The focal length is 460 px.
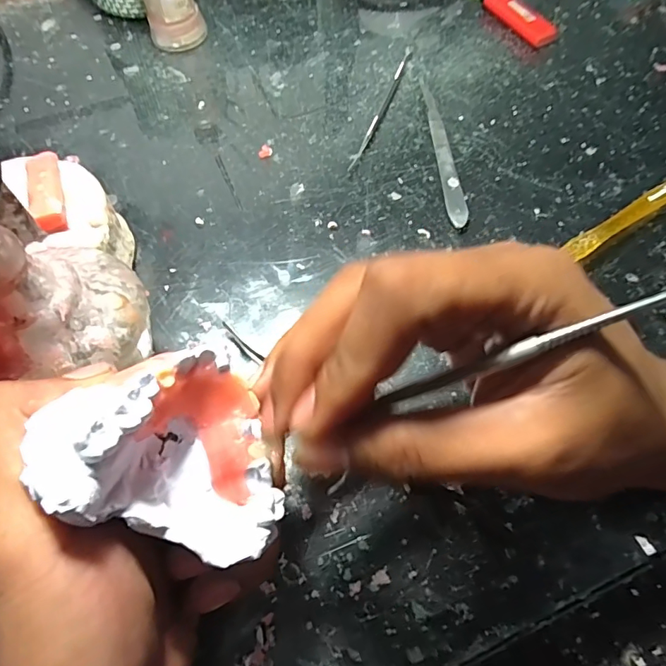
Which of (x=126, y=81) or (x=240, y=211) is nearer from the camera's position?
(x=240, y=211)

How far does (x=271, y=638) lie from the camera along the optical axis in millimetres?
186

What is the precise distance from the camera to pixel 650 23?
1.255 ft

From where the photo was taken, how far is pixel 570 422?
12.3 cm

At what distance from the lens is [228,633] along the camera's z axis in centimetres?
18.6

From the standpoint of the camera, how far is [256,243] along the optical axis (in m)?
0.280

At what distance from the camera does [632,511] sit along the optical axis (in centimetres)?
20.8

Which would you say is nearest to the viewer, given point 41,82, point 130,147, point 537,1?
point 130,147

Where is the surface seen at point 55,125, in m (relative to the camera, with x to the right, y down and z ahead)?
(-0.197, -0.148, 0.329)

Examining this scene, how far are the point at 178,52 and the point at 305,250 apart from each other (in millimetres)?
222

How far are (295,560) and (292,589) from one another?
1.1 centimetres

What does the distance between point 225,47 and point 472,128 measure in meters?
0.207

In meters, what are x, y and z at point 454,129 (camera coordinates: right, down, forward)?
(0.086, -0.143, 0.325)

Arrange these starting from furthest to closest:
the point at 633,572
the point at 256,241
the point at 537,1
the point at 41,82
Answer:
1. the point at 537,1
2. the point at 41,82
3. the point at 256,241
4. the point at 633,572

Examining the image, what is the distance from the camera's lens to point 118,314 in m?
0.195

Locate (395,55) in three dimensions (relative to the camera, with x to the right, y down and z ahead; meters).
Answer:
(0.049, -0.219, 0.365)

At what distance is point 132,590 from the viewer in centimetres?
12.3

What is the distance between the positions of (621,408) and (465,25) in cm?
38.0

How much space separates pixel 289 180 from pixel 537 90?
20.2 cm

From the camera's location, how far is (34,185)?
0.768 feet

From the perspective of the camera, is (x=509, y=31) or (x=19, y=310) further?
(x=509, y=31)

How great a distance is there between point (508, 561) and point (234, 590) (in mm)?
118
